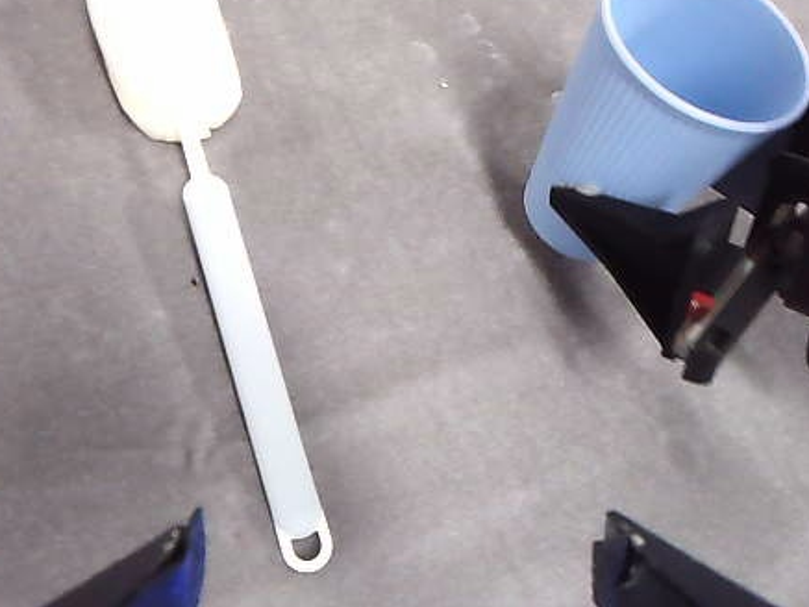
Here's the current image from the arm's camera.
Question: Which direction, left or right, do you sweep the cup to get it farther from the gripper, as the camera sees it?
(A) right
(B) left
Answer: (A) right

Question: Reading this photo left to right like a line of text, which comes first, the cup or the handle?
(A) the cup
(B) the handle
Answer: (B) the handle

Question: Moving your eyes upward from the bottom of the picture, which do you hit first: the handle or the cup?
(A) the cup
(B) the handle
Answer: (B) the handle

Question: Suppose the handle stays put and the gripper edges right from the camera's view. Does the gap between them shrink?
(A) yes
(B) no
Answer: (B) no

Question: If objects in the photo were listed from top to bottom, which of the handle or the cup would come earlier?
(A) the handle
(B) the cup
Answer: (B) the cup

